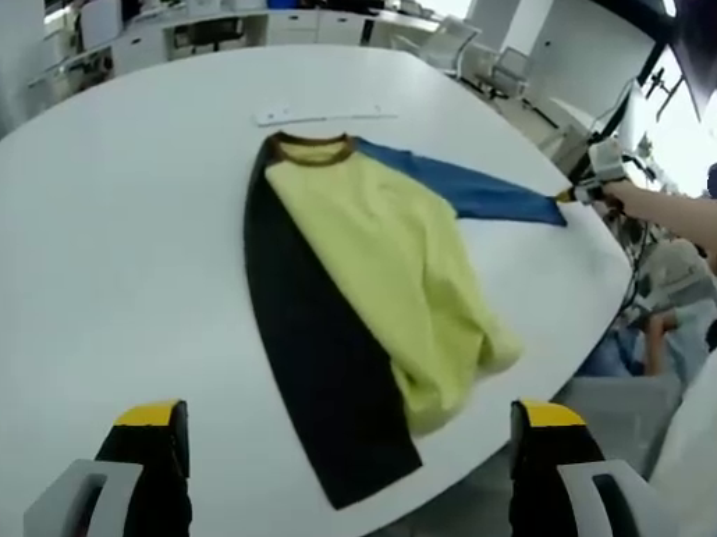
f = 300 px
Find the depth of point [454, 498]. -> Its depth is about 21.0 cm.
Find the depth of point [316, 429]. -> Its depth is about 22.0 cm.
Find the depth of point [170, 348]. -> Its depth is about 22.9 cm.
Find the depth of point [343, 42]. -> Its depth is about 193.0 cm.
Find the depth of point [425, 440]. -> Its depth is about 23.3 cm.
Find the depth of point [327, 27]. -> Its depth is about 175.9 cm.
